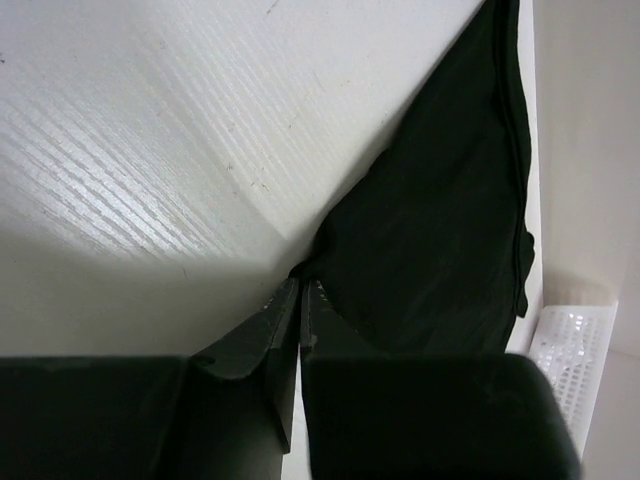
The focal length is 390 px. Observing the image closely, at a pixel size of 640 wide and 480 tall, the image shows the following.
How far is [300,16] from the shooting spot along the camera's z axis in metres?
0.129

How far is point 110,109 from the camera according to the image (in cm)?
9.0

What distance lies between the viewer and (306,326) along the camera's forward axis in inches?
3.80

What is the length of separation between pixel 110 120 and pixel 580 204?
23.07 inches

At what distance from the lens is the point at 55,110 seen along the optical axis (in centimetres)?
8.2

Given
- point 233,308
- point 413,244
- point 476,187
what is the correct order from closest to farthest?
1. point 233,308
2. point 413,244
3. point 476,187

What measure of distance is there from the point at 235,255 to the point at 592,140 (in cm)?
47.0

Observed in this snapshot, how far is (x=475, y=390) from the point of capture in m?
0.031

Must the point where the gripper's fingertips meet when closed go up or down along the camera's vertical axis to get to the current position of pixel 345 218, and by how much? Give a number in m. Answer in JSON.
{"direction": "up", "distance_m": 0.028}

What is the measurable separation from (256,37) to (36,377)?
0.113 metres

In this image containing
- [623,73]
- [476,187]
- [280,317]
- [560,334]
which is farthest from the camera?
[560,334]

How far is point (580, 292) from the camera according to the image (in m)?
0.672

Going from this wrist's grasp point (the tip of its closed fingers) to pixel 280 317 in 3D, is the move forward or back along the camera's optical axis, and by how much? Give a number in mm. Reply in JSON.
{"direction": "back", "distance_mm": 48}

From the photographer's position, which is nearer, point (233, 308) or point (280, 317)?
point (280, 317)

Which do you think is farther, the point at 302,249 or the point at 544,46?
the point at 544,46

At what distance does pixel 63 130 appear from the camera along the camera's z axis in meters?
0.084

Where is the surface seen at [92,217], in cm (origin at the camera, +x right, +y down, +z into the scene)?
(-5.2, -0.7, 9.2)

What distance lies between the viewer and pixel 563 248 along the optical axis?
1.993 ft

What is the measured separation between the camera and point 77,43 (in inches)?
3.26

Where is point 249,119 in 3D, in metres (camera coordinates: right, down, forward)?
(-0.020, -0.039, 0.122)

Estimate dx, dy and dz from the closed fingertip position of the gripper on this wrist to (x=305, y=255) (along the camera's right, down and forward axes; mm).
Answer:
(2, -13, 6)

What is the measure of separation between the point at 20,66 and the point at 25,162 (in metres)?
0.019

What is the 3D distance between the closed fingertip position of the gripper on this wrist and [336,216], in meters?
0.035

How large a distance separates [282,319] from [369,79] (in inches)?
4.56

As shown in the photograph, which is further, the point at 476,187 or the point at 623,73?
the point at 623,73

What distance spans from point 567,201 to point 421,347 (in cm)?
40.9

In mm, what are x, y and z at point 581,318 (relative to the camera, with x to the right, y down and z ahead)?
(464, 126, 666)
